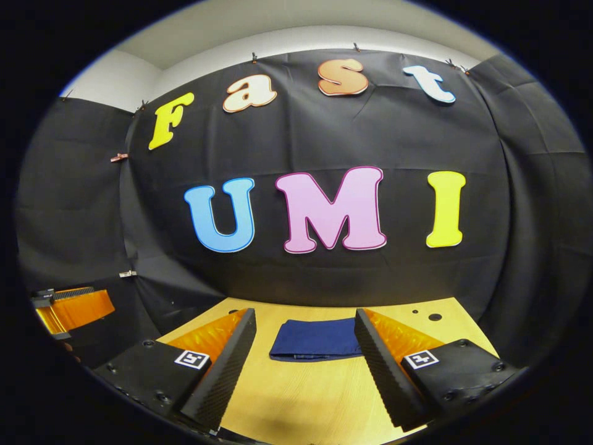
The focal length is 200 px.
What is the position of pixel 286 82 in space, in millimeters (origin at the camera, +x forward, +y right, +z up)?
(635, -47, 668)

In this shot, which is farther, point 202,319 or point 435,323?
point 202,319

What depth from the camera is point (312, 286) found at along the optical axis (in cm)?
77.2

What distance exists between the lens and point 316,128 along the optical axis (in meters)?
0.646

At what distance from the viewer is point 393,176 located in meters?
0.606

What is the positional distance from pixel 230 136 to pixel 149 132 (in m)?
0.649

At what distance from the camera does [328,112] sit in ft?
2.046

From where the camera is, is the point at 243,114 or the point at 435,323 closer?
the point at 435,323

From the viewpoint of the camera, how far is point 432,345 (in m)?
0.068

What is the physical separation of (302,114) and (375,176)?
379 mm

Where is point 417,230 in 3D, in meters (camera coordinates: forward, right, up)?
(0.608, 0.427, -0.031)

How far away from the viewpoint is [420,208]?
596 mm

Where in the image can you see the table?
(314, 396)

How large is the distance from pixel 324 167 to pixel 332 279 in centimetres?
47.9

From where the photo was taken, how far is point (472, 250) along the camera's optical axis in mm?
543

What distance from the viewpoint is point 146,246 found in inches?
34.18

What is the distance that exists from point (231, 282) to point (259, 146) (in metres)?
0.705

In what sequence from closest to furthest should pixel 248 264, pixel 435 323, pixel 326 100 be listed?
pixel 435 323
pixel 326 100
pixel 248 264
